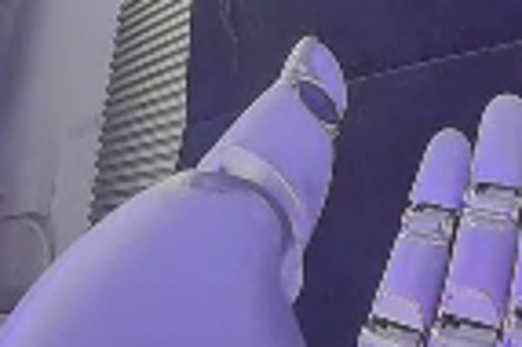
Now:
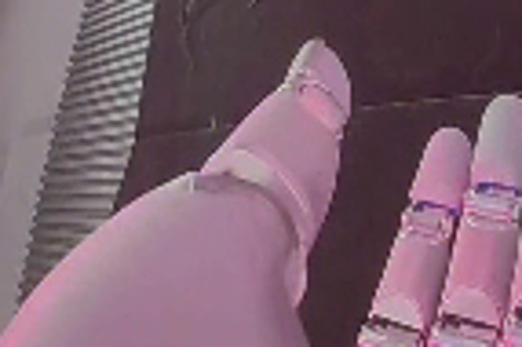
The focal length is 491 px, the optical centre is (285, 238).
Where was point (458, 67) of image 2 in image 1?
[514, 11]
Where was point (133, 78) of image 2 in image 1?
[177, 64]
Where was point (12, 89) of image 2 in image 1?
[57, 91]
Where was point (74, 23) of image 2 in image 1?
[114, 17]
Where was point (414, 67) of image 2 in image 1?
[471, 16]
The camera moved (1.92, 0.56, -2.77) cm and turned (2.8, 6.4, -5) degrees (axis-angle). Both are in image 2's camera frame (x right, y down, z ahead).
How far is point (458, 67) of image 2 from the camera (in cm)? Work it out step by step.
Match in image 1: (514, 11)
Lens distortion: too large to triangulate
Estimated depth: about 73.1 cm
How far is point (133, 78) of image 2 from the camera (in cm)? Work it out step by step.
Match in image 1: (177, 64)
Lens distortion: too large to triangulate
Estimated depth: about 129.5 cm
